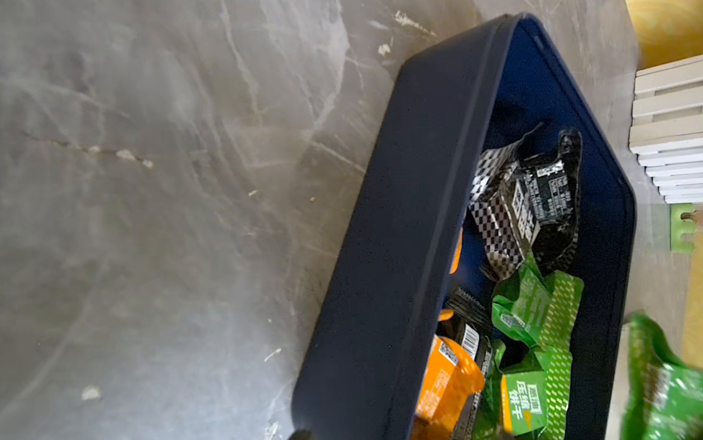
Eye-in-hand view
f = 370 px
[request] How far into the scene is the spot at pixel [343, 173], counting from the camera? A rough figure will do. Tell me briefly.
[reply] Around 165 millimetres.
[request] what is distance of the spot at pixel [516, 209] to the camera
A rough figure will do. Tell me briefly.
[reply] Close to 188 millimetres.
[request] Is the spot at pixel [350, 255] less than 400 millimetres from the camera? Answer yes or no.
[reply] Yes.
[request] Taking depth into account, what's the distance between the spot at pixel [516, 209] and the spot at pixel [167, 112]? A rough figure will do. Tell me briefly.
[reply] Best guess: 158 millimetres.
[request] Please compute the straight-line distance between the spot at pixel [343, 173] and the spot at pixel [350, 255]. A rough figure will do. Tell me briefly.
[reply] Around 34 millimetres.
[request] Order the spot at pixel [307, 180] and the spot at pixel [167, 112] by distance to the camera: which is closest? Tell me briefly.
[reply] The spot at pixel [167, 112].
